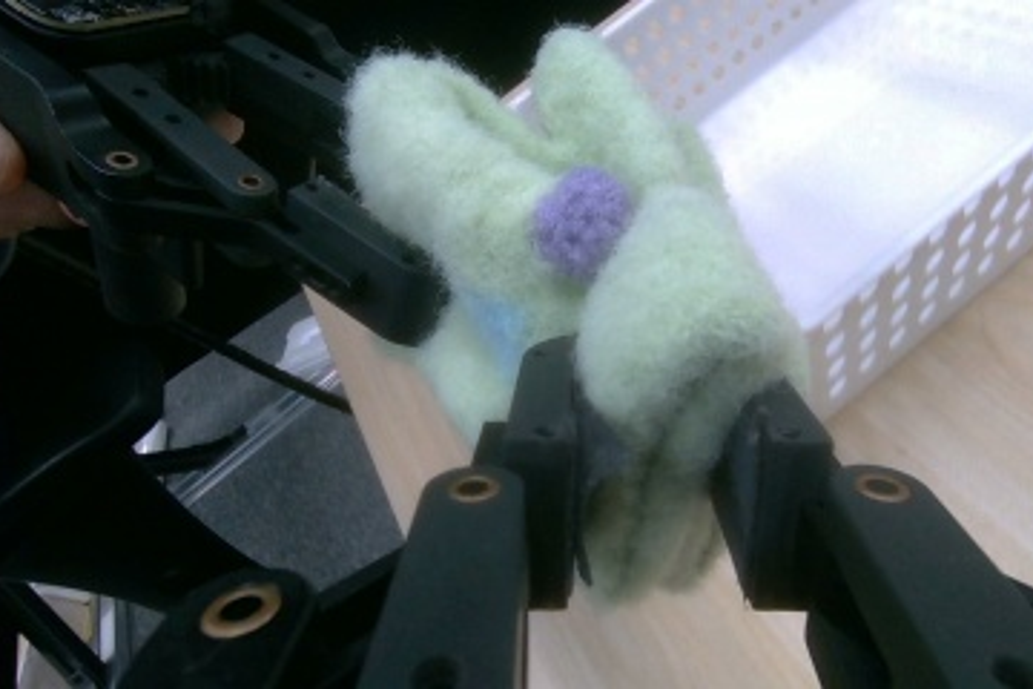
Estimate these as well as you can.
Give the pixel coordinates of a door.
not found

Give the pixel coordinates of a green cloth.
(563, 288)

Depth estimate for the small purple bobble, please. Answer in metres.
~0.087 meters

